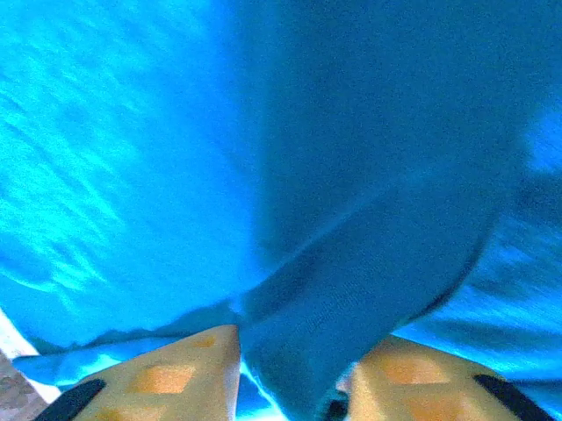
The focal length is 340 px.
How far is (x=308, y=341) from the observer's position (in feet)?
0.271

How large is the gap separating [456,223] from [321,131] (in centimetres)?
3.8

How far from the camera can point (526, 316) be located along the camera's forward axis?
0.083 metres

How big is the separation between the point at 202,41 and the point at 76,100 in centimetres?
7.3

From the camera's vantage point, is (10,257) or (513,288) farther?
(10,257)

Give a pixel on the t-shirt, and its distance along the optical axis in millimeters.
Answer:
(132, 175), 139 millimeters

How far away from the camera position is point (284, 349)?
0.085 metres

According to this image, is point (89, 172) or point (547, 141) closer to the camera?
point (547, 141)

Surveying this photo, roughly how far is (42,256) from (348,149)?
0.798 feet

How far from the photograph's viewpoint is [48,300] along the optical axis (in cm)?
28.4

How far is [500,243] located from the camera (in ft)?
0.242

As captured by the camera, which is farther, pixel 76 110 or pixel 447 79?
pixel 76 110

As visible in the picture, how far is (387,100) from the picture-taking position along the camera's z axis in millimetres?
74

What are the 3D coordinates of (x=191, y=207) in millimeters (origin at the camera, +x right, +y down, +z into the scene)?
(-35, -1, 130)

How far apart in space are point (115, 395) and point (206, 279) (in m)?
0.090

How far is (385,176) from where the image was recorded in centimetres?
8.1

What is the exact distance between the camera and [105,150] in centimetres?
14.1

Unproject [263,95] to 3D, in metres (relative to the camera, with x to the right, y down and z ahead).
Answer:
(-0.005, -0.031, 0.092)
